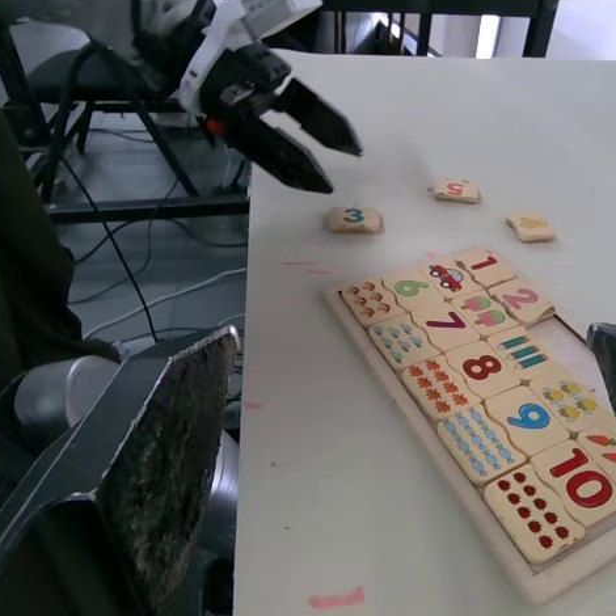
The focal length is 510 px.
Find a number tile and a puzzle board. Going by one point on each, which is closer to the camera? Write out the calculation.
Number tile: pixel (473, 439), depth ≈ 23.6 cm
Puzzle board: pixel (490, 376), depth ≈ 26.6 cm
Depths: 23.6 < 26.6
Closer: number tile
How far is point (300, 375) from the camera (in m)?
0.27
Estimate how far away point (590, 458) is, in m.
0.23
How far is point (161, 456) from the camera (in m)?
0.07
